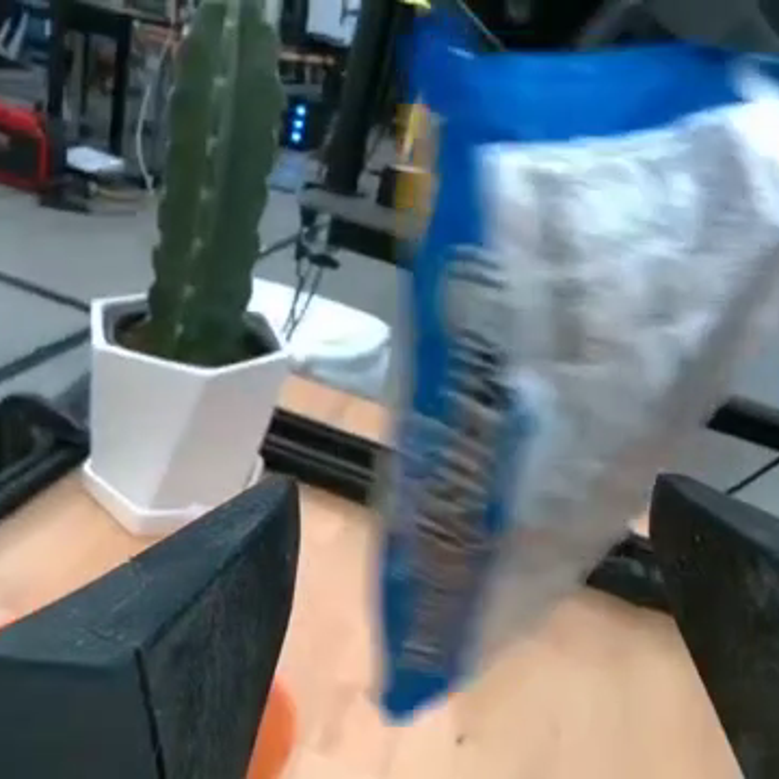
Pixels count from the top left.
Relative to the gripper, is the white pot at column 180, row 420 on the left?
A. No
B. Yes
B
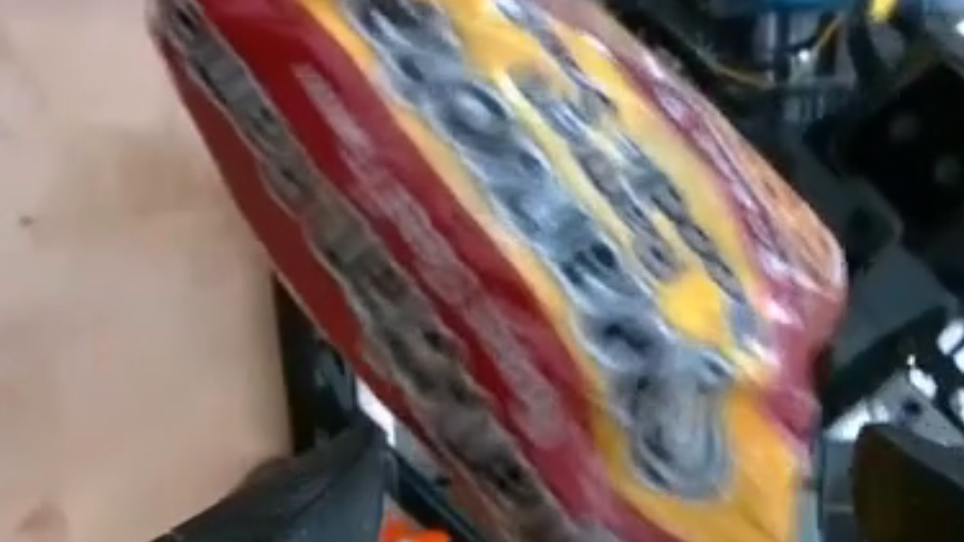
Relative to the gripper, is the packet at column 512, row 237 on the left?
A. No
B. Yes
B
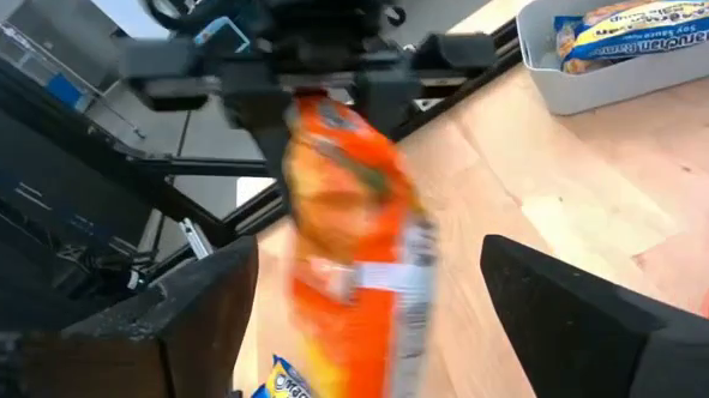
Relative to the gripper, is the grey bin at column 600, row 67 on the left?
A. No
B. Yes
A
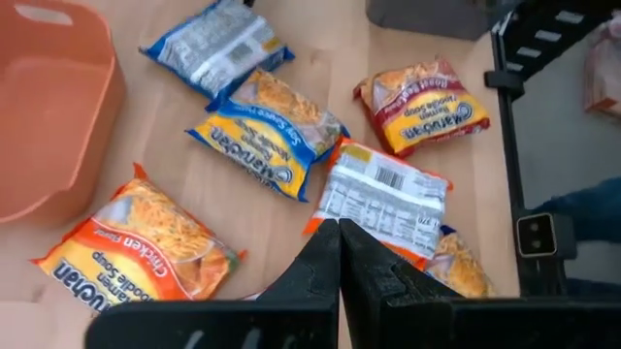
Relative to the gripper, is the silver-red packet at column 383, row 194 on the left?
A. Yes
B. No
B
